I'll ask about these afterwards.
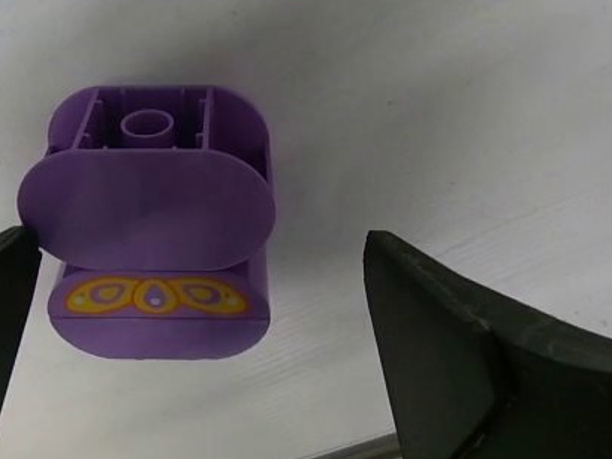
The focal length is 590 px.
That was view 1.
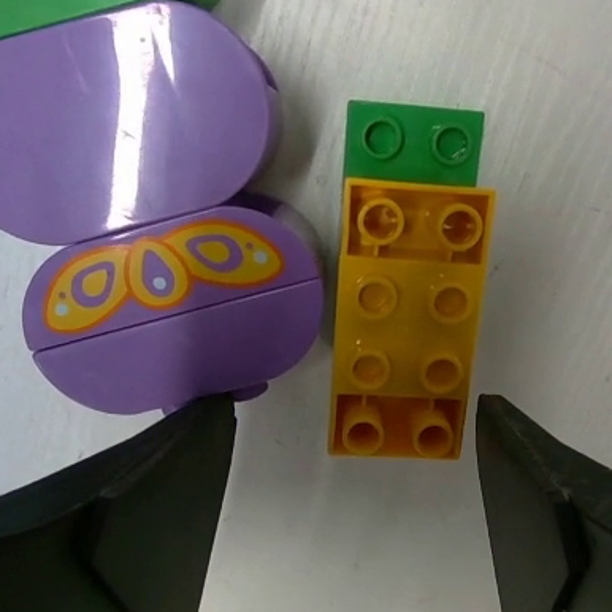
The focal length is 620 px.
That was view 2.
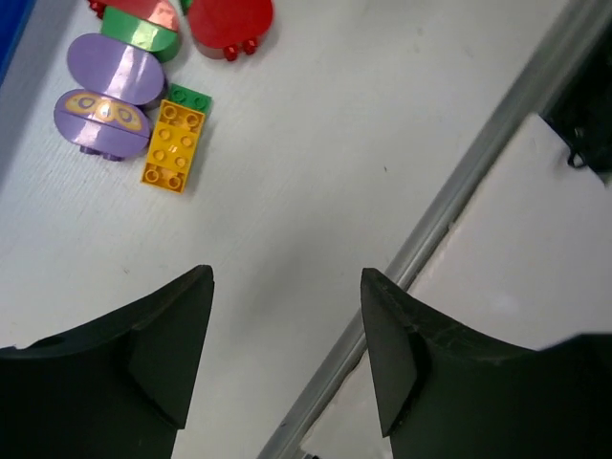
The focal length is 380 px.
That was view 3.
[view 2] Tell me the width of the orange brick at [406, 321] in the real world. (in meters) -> 0.031m
